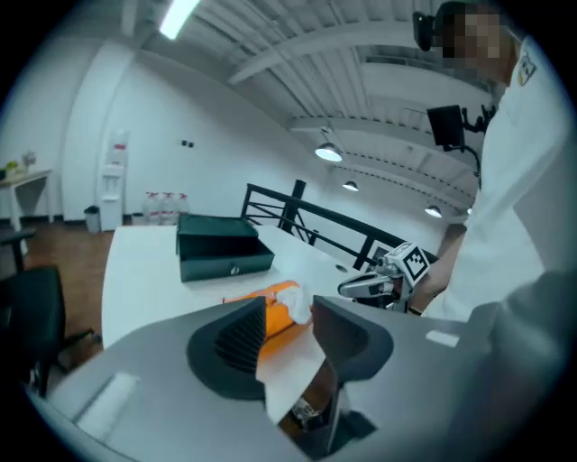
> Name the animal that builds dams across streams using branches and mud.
The beaver
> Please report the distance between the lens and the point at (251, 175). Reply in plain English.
Judging by eye, the point at (251, 175) is 259.4 centimeters from the camera.
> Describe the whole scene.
A gripper's dark jaws are in the foreground, near an orange and white item by a white table with a dark green box on it. A person in a white top stands on the right beside another device marked with a black and white square pattern. Behind them are a water dispenser, large bottles, a black railing and hanging lamps under a high ceiling.
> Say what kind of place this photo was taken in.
It was taken indoors, in a large white-walled room with a high beamed ceiling that looks like a workspace.
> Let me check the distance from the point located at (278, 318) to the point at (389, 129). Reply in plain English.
In the real scene, the point located at (278, 318) and the point at (389, 129) are separated by 282.1 centimeters, point to point.
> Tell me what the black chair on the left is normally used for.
It is normally used for sitting on, for example while working at a desk.
